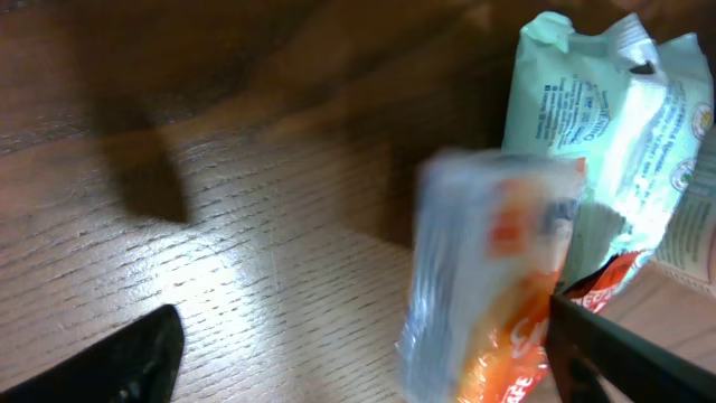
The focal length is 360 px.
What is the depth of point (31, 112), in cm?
9.6
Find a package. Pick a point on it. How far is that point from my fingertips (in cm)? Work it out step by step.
Where the fingertips would meet: pixel (353, 333), depth ~ 9.5 cm
Package: pixel (612, 93), depth ~ 11.7 cm
Ahead = object depth - fingertip depth = 11.7 - 9.5 = 2.2 cm
Right of the fingertips ~ 8.4 cm
Down from the fingertips ~ -7.0 cm
Distance = sqrt(ahead**2 + right**2 + down**2) = sqrt(2.2**2 + 8.4**2 + (-7.0)**2) = 11.2 cm
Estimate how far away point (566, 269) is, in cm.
14.0
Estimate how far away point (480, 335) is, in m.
0.097
